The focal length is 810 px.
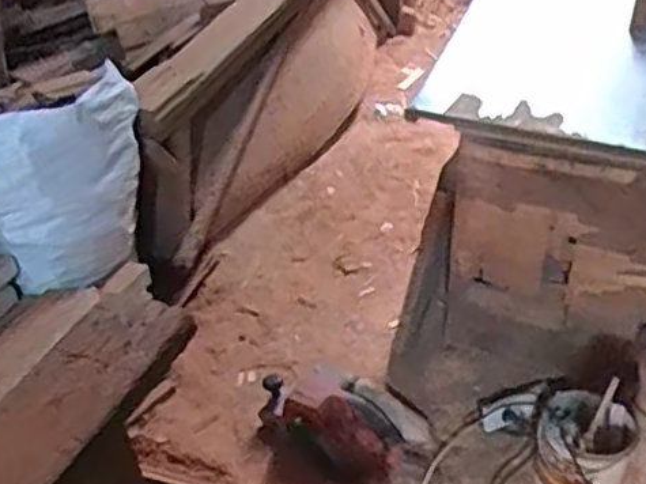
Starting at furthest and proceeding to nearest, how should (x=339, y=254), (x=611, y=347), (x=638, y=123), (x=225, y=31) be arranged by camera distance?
1. (x=339, y=254)
2. (x=225, y=31)
3. (x=611, y=347)
4. (x=638, y=123)

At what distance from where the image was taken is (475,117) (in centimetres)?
158.7

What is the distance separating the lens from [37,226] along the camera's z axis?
1666 mm

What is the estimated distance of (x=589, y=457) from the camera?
1.626 metres

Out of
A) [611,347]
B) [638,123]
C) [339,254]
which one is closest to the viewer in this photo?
[638,123]

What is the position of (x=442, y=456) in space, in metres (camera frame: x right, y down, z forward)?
(0.262, 0.469, 1.790)

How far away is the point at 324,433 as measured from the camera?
178.1cm

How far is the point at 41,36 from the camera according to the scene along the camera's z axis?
191.4 centimetres

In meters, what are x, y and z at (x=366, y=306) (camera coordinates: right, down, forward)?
(0.122, 0.182, 2.293)

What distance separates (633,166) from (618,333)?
40.0cm

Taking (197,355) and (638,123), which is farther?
(197,355)

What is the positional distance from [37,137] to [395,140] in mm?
1632

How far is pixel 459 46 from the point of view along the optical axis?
1740 mm

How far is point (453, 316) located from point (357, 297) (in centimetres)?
46.6

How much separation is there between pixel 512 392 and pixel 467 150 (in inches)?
24.81

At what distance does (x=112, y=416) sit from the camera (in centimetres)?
85.0

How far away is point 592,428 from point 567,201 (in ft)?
1.496

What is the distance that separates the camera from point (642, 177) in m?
1.529

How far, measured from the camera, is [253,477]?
1771 millimetres

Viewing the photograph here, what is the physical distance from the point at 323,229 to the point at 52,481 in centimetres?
183.1

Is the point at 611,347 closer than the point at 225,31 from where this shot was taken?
Yes

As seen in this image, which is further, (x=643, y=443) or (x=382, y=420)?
(x=382, y=420)

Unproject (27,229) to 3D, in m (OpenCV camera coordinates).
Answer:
(-0.612, -0.027, 1.666)
